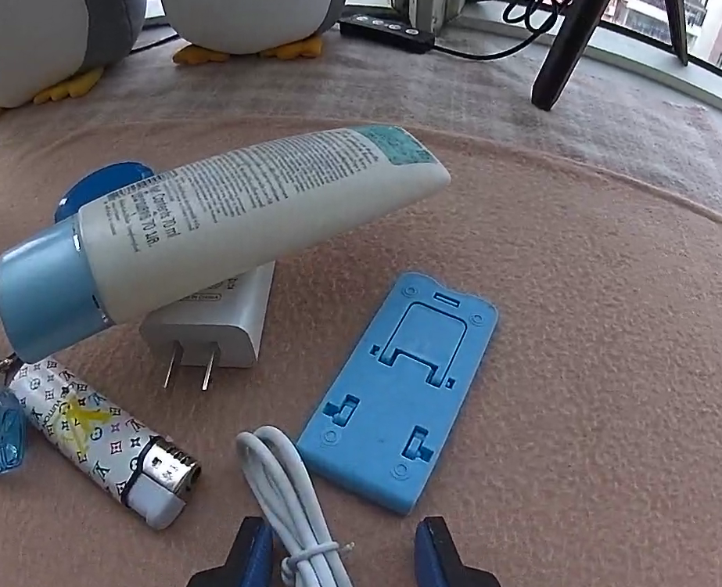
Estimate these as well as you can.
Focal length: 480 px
How far is the spot at (288, 181) from me, looking through this camera? 5.3 in
Find out if the spot at (398, 463) is farther than 3 in from the camera
Write 1 for yes and 0 for no. 1
Estimate the camera's range to the spot at (404, 415). 5.3 in
Quick check: how far is the spot at (404, 415) from the spot at (96, 244)? 3.8 in
How much more remote from the camera is the spot at (238, 135) than the spot at (96, 244)? 4.7 in
How much distance lies between the spot at (398, 463) and the spot at (443, 551), point to point? 1.3 in
